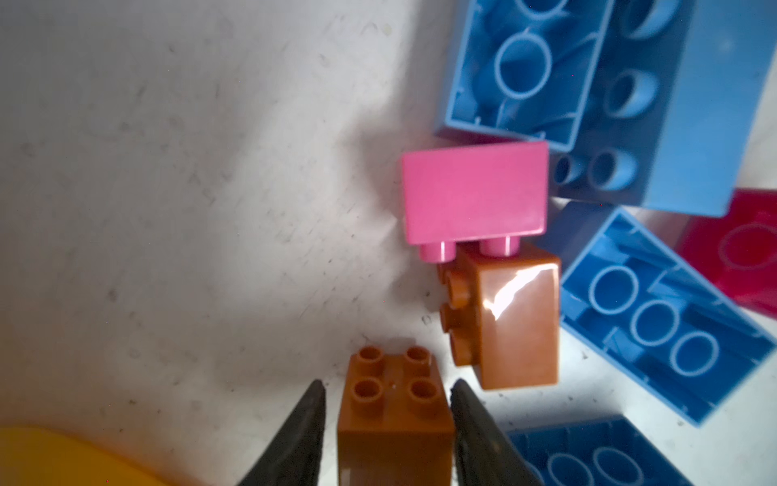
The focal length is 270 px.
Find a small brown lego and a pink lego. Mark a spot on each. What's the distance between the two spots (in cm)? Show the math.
Small brown lego: at (395, 424), depth ≈ 7.4 cm
Pink lego: at (476, 191), depth ≈ 6.0 cm
Offset in the image plane ≈ 5.9 cm
Depth offset = 7.4 - 6.0 = 1.4 cm
Total distance = √(offset in the image plane² + depth offset²) = √(5.9² + 1.4²) = 6.1 cm
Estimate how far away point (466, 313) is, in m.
0.073
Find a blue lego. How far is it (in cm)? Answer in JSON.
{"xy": [643, 308], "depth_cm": 7.6}
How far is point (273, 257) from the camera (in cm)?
9.5
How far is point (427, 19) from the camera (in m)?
0.081
